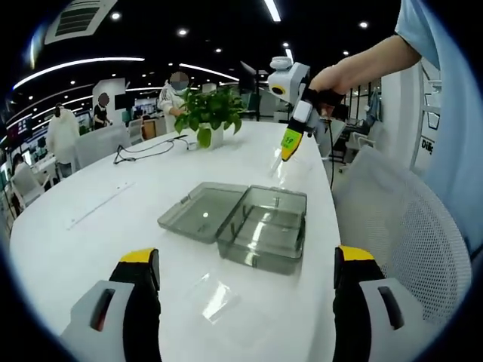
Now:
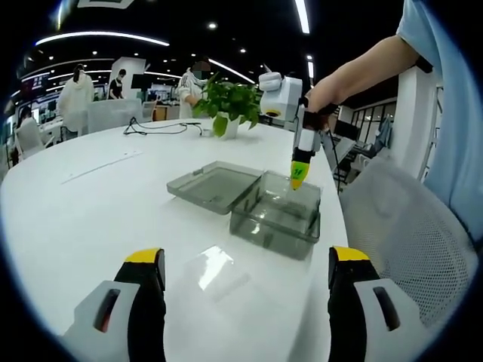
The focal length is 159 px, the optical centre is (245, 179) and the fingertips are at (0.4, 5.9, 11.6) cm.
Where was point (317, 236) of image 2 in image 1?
[300, 256]
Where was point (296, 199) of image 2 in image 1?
[284, 208]
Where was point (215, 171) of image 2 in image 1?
[202, 193]
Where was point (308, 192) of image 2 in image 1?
[295, 200]
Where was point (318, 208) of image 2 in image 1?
[304, 219]
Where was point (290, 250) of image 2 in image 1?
[277, 267]
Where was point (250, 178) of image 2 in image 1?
[235, 195]
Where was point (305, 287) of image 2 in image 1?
[295, 300]
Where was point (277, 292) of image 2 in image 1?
[268, 308]
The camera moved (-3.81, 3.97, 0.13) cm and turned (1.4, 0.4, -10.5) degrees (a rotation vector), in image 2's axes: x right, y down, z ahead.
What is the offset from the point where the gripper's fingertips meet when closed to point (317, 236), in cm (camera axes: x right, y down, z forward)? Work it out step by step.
In image 1: (300, 256)
Lens distortion: too large to triangulate
Depth: about 16.7 cm
Right of the camera: about 8.6 cm
Down from the camera: about 6.7 cm
Offset = (right, down, depth) - fingertips = (8.6, 6.7, 16.7) - (0.4, 5.9, 11.6) = (8.2, 0.8, 5.1) cm
Would the fingertips close on that exact spot? no
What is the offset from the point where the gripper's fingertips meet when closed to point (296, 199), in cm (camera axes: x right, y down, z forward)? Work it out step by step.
In image 1: (284, 208)
Lens distortion: small
With the camera's turn undone = (284, 208) rotated by (-1.4, -0.4, 10.5) degrees = (277, 219)
Shift in y = 219 - 199 = 20 px
Pixels from centre = 219 - 179 = 40 px
Depth = (focal length * move down - pixels from centre * move ahead) / shift = (159 * 3.97 - 40 * 0.13) / 20 = (631.23 - 5.2) / 20 = 626.03 / 20 = 31.3 cm
Right of the camera: about 10.6 cm
Down from the camera: about 4.0 cm
Offset = (right, down, depth) - fingertips = (10.6, 4.0, 31.3) - (0.4, 5.9, 11.6) = (10.2, -1.9, 19.7) cm
Would the fingertips close on that exact spot? no
